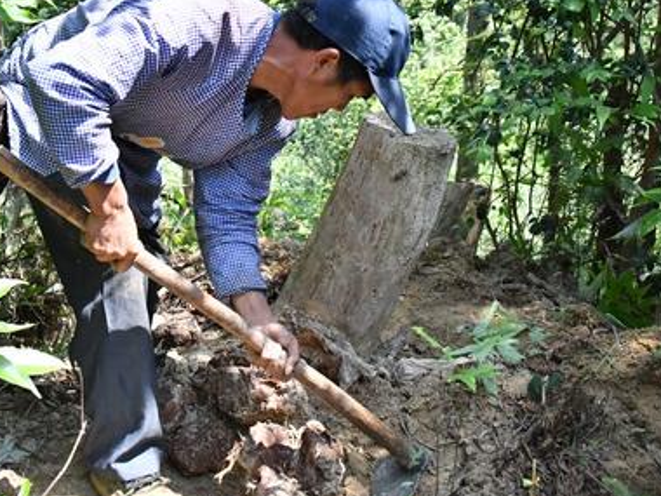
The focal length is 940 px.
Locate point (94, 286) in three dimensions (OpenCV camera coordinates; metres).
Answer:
(-0.87, 0.14, 3.40)

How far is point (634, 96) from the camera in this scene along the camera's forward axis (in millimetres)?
4960

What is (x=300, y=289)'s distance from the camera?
166 inches

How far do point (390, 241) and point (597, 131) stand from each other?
144cm

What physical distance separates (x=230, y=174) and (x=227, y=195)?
0.08 meters

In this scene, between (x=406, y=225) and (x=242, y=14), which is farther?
(x=406, y=225)

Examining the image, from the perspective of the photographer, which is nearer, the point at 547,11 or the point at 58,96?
the point at 58,96

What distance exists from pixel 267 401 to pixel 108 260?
811 mm

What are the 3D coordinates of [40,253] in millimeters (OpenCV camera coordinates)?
(-1290, 25, 4088)

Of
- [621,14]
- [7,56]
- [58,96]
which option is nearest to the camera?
[58,96]

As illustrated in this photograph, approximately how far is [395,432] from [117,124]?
5.02 feet

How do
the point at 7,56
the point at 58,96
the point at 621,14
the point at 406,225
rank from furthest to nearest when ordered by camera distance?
the point at 621,14, the point at 406,225, the point at 7,56, the point at 58,96

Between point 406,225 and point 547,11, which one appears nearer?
point 406,225

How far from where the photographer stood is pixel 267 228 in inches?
233

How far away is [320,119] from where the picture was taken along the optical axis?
12345 millimetres

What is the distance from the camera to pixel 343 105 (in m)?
3.32

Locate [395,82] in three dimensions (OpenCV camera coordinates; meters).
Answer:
(0.23, -0.58, 3.27)

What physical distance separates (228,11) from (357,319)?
5.12 feet

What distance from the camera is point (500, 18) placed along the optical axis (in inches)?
208

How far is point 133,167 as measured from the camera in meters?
3.53

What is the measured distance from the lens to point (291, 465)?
3.37 meters

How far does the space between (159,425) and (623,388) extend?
1.77 m

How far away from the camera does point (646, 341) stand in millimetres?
4002
